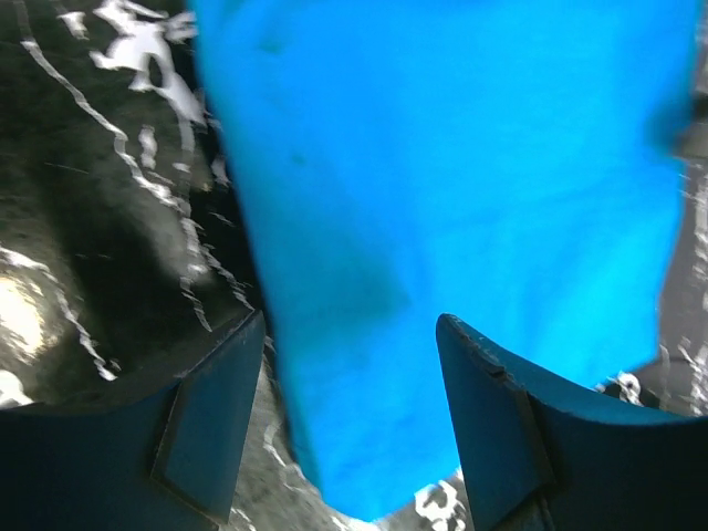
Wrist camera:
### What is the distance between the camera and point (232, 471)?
11.5 cm from the camera.

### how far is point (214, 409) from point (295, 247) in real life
Estimated: 6.1 cm.

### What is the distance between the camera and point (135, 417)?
It's 6.4 cm away.

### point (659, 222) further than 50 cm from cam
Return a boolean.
false

